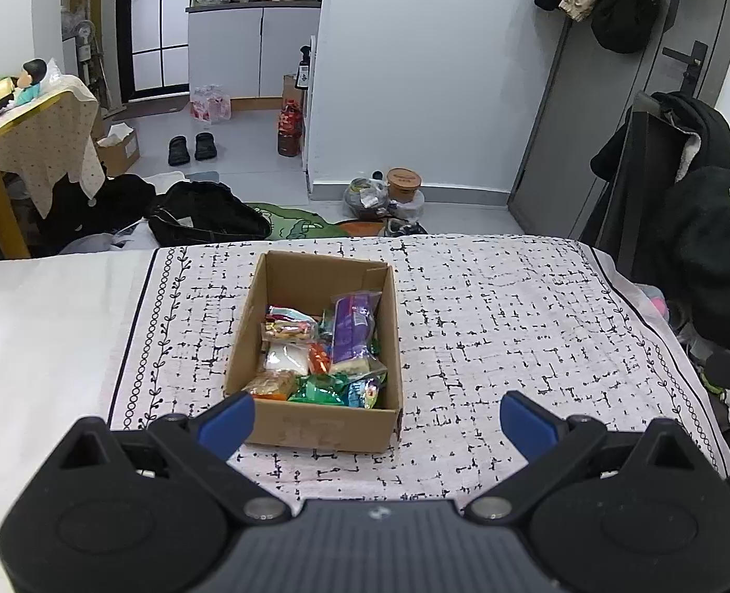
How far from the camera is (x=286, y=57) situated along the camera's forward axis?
2.13 m

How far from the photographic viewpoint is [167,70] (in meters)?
2.38

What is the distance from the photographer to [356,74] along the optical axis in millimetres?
1287

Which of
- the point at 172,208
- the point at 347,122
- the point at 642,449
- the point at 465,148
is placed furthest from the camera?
the point at 465,148

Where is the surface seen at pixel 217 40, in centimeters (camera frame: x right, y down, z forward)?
(-95.6, -163.4, 195.1)

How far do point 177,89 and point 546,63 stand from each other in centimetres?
265.8

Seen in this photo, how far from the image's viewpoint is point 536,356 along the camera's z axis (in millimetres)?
497

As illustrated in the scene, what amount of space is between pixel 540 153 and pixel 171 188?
146.8cm

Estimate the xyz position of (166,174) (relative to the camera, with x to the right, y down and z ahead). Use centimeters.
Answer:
(-94.9, -58.2, 161.1)

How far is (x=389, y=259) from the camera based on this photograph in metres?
0.61

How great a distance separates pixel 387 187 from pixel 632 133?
1045 mm

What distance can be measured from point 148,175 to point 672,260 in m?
2.02

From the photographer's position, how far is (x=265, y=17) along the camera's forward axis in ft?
6.27

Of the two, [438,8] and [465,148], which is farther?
[465,148]

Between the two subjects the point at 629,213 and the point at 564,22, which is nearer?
the point at 629,213

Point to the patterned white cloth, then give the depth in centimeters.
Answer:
(487, 320), 53.8 centimeters

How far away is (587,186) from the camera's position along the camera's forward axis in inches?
48.01

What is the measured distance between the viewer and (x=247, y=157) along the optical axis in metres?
1.82
